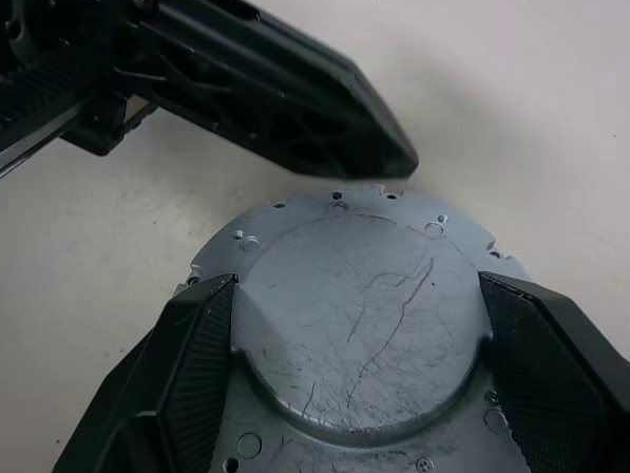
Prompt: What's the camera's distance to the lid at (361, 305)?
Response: Approximately 9.4 centimeters.

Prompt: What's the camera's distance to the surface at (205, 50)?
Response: Approximately 8.3 centimeters.

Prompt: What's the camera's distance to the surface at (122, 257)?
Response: Approximately 14.5 centimeters.

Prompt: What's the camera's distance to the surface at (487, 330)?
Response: Approximately 9.1 centimeters.

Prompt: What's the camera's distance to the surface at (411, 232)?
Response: Approximately 10.7 centimeters.

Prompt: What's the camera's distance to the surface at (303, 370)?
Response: Approximately 8.6 centimeters.

